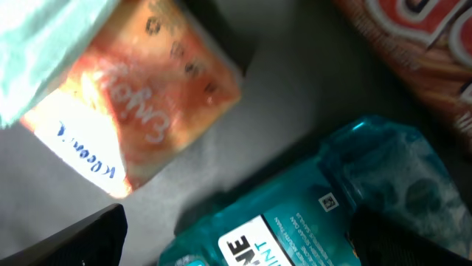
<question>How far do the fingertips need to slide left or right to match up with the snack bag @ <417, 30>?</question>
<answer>0.060 meters to the right.</answer>
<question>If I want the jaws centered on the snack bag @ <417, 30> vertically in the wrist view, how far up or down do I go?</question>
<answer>0.068 meters up.</answer>
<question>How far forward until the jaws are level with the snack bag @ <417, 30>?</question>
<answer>0.015 meters.</answer>
